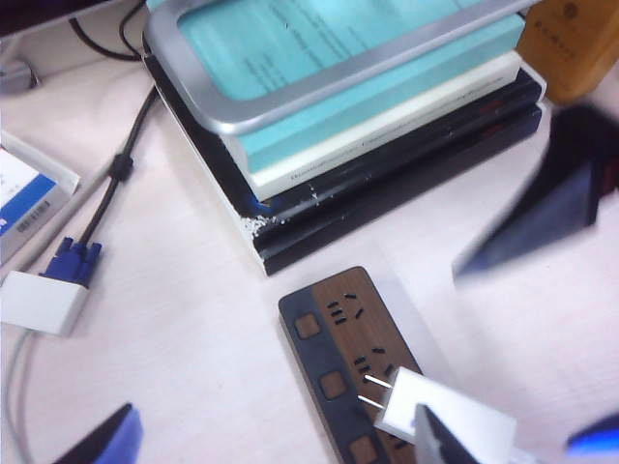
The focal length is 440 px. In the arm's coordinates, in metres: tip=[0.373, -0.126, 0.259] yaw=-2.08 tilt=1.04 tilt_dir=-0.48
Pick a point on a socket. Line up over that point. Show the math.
Socket: pixel (338, 310)
Going straight down, the gripper lands: below the picture
Gap right in the picture ≈ 0.014 m
Gap up in the picture ≈ 0.094 m
Picture right, in the arm's axes = (cos(yaw), sin(yaw)) = (cos(-2.08), sin(-2.08)) = (-0.487, -0.873)
Picture up, in the arm's axes = (-sin(yaw), cos(yaw)) = (0.873, -0.487)
Move = gap right × picture right + gap up × picture up = 0.014 × (-0.487, -0.873) + 0.094 × (0.873, -0.487) = (0.075, -0.058) m
Goal = tip + move = (0.373, -0.126) + (0.075, -0.058) = (0.448, -0.184) m
Distance to move = √(0.075² + (-0.058)²) = 0.095 m
Lined up before moving (within 0.02 m)? 0.095 ≥ 0.02, so no
